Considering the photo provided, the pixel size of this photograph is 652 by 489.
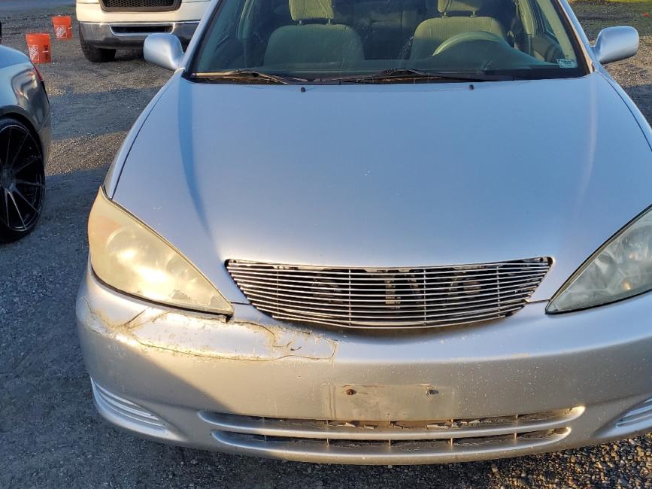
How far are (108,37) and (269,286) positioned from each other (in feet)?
29.5

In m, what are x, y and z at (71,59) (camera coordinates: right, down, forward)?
(-3.80, -2.77, 11.34)

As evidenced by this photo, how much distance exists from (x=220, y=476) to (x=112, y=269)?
2.52 feet

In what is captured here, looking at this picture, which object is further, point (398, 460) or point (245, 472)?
point (245, 472)

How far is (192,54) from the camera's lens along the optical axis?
3195mm

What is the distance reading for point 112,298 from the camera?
216 cm

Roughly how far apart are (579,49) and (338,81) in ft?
3.41

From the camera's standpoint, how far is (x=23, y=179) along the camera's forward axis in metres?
4.57

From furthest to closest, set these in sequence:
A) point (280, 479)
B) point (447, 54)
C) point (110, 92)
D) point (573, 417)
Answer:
point (110, 92), point (447, 54), point (280, 479), point (573, 417)

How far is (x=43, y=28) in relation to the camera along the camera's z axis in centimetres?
1552

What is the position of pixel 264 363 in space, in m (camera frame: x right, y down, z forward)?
(-0.16, 0.31, 1.94)

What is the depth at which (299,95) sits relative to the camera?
281 centimetres

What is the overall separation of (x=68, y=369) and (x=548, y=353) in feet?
6.67

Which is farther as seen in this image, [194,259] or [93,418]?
[93,418]

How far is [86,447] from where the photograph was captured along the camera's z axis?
260 centimetres

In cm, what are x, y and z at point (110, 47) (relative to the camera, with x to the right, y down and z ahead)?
(-291, -268, 1026)

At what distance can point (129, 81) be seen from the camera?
9309 mm

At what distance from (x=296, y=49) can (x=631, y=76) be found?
6.74 meters

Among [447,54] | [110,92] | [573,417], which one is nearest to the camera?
[573,417]

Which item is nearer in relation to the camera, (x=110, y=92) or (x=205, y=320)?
(x=205, y=320)

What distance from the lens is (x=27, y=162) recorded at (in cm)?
456

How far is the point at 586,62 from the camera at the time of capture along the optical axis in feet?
9.70

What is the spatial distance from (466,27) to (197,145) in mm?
1442
